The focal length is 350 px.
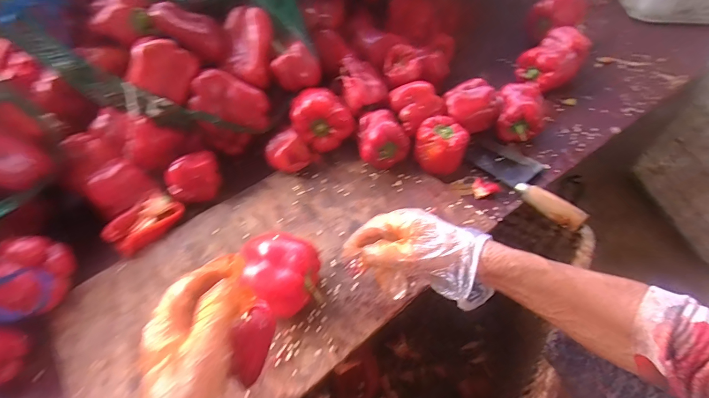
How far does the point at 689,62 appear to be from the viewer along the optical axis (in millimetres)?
779

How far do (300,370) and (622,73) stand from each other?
2.753 ft

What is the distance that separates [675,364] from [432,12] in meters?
0.66

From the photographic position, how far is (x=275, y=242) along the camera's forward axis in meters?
0.41

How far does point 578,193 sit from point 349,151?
732 mm

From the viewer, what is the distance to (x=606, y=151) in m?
1.16

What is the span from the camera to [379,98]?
0.57 meters

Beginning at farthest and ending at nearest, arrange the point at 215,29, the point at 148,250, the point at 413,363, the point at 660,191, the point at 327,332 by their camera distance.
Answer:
1. the point at 660,191
2. the point at 413,363
3. the point at 215,29
4. the point at 148,250
5. the point at 327,332

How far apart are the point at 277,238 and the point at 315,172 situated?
19.2cm

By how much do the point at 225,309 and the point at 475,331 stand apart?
62.7 cm

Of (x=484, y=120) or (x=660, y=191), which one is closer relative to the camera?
(x=484, y=120)

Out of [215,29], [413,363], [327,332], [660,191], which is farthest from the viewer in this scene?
[660,191]

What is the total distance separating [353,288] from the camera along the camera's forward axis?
1.482 ft

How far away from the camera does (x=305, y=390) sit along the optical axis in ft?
1.26

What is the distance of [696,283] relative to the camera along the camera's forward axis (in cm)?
84.6

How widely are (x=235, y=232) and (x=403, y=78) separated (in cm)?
37.9

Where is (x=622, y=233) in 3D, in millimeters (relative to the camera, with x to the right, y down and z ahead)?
(705, 92, 924)

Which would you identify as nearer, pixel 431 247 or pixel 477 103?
pixel 431 247

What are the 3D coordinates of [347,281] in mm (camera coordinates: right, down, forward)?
(-9, 108, 458)

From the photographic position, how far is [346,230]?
50.8cm

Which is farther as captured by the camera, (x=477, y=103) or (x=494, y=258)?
(x=477, y=103)

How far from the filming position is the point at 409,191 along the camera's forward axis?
21.76 inches

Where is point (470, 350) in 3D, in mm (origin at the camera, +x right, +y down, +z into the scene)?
(237, 311, 718)
